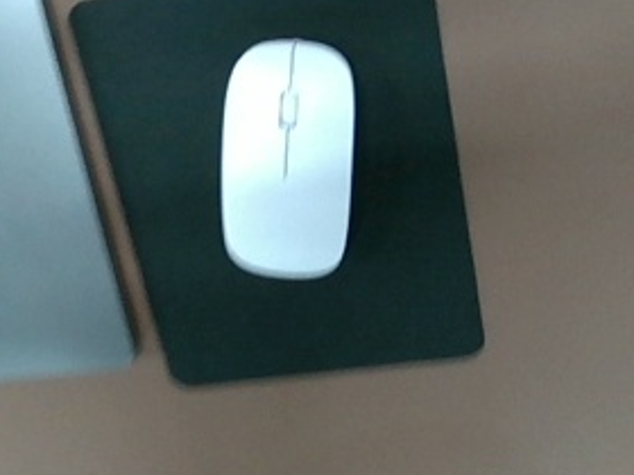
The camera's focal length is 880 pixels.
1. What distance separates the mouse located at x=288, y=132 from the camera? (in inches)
about 15.2 in
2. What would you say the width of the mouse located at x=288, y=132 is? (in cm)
about 5.8 cm
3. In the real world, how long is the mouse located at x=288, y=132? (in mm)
about 108 mm
